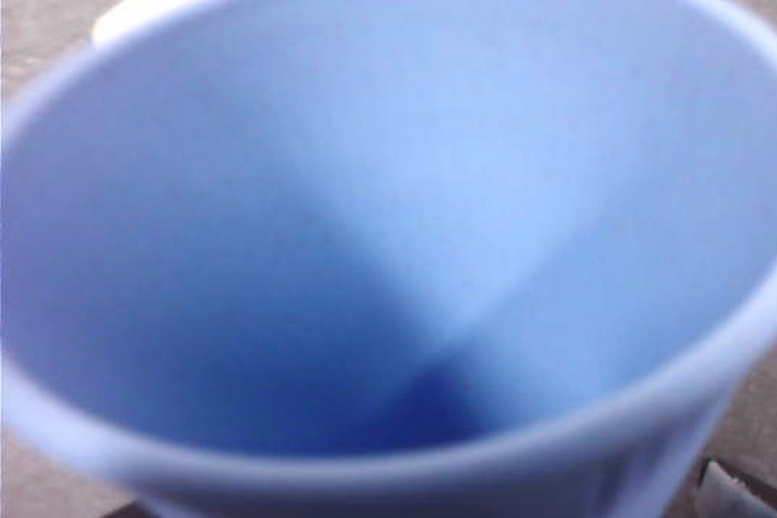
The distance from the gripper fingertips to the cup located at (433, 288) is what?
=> 1.5 inches.
